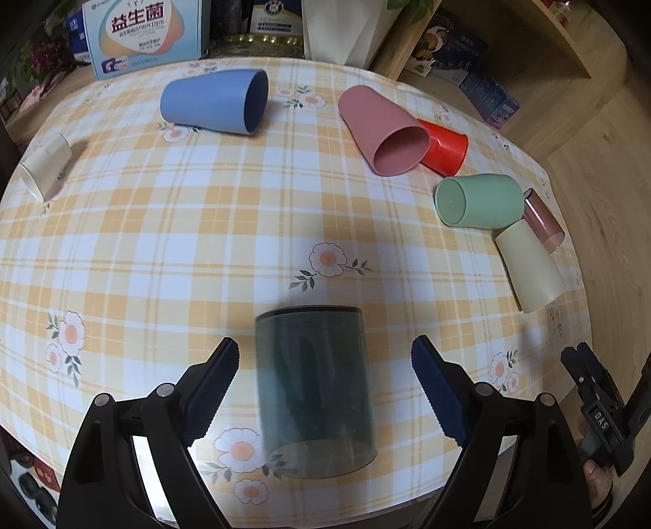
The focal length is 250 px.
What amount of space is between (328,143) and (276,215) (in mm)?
113

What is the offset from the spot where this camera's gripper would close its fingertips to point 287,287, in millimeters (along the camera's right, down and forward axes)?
(-28, -22, 58)

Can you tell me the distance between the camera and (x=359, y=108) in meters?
0.226

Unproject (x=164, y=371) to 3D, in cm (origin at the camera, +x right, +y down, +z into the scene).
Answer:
(-11.5, 7.3, 14.4)

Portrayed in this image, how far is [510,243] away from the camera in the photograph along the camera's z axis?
24.1 cm

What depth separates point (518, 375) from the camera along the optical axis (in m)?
0.220

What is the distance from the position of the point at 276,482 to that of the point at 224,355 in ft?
0.438

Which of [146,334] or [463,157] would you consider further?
[463,157]

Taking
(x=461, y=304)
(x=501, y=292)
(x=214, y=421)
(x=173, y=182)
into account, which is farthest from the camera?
(x=501, y=292)

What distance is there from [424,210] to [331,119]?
0.159 metres

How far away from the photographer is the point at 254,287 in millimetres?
183

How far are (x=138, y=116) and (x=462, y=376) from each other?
39.5 centimetres

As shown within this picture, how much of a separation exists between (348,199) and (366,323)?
0.116m

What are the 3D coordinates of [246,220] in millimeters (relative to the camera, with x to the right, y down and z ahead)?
(-64, -41, 199)

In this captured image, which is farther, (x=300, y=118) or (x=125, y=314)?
(x=300, y=118)

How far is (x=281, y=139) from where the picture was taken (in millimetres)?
239

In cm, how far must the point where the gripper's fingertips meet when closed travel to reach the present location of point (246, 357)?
7.0

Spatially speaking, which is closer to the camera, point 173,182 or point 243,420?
point 243,420

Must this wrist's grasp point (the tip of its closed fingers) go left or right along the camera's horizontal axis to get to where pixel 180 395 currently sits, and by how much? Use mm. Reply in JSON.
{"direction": "left", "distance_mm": 45}

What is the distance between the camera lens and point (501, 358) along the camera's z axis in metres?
0.220

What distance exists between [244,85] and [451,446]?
38.3 cm

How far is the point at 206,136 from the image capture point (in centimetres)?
21.9

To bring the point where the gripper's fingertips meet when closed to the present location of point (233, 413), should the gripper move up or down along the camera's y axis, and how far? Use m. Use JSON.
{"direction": "down", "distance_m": 0.066}

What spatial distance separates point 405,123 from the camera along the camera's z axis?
194mm

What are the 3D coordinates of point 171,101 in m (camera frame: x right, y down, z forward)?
(-0.154, -0.171, 0.175)

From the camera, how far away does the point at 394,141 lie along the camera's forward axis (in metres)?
0.257

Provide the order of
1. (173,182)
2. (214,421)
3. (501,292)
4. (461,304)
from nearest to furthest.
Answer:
(214,421)
(173,182)
(461,304)
(501,292)
